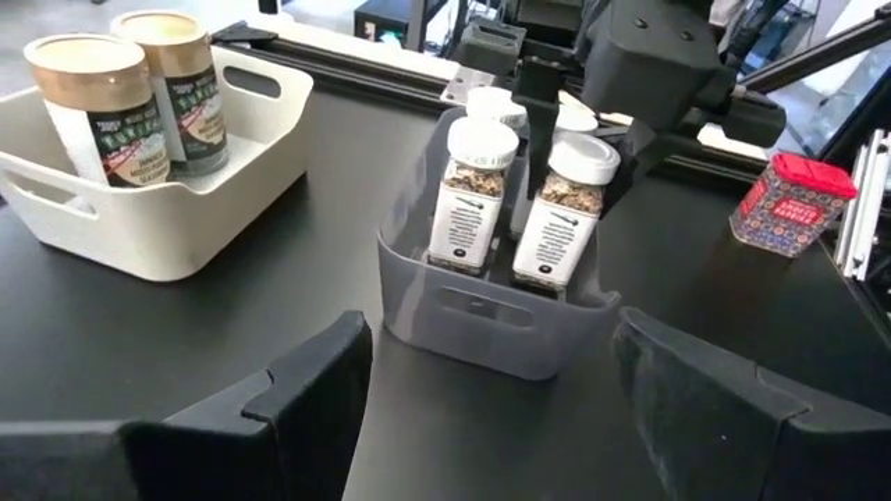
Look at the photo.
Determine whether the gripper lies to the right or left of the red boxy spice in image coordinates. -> Left.
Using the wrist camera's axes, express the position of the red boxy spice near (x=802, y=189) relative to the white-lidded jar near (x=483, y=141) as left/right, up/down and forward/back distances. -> 0.297 m to the right, 0.013 m down, 0.119 m forward.
